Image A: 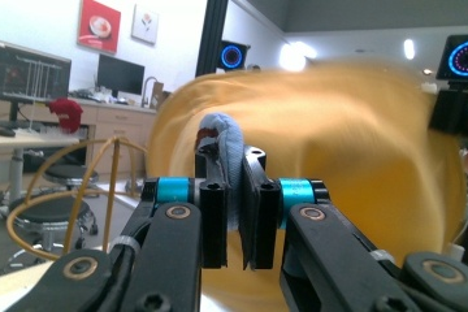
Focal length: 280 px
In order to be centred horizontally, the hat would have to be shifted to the right.
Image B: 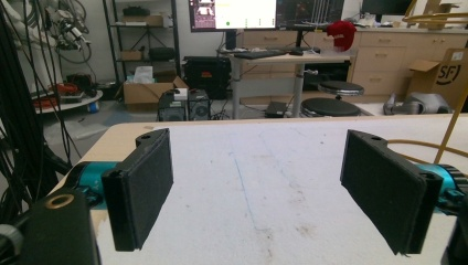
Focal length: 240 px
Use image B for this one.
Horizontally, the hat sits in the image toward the right.
